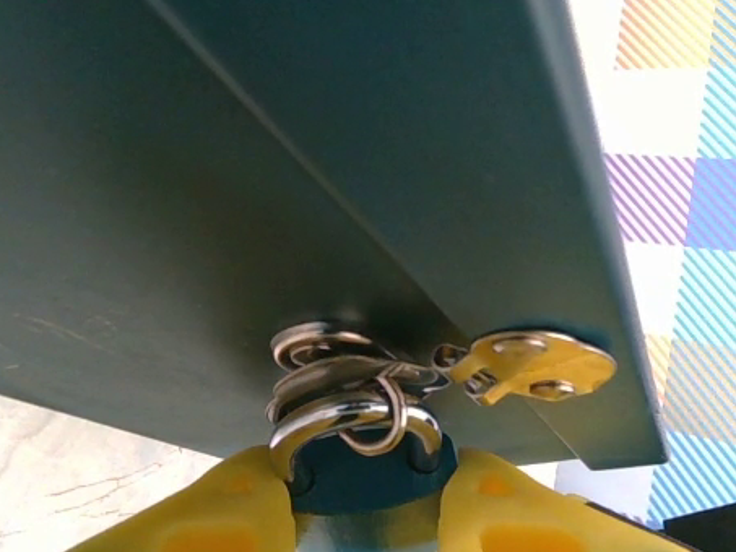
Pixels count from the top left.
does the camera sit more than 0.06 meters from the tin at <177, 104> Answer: no
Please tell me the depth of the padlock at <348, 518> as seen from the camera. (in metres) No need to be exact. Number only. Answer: 0.08
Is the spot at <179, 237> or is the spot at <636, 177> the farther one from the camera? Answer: spot at <636, 177>
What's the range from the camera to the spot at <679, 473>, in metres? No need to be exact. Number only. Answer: 0.61
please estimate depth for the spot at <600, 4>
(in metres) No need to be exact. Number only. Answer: 0.52
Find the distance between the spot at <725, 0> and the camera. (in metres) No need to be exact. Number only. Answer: 0.61
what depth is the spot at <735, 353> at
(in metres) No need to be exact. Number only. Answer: 0.59
